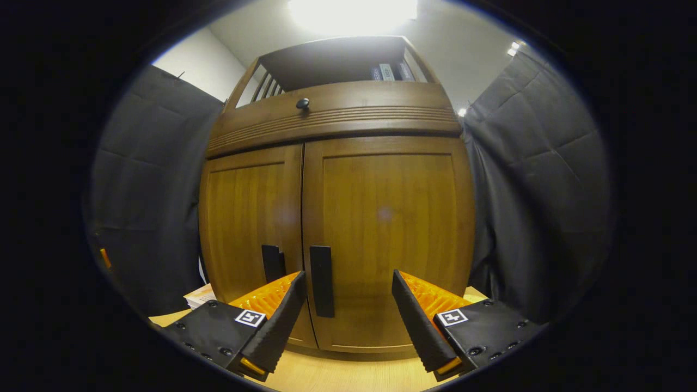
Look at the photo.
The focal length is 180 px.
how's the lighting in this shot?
it's fairly well lit from a bright overhead light, though the edges of the frame are black.
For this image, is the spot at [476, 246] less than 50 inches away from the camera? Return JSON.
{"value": true}
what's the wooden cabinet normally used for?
storing things
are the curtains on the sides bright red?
no, they're dark grey or black
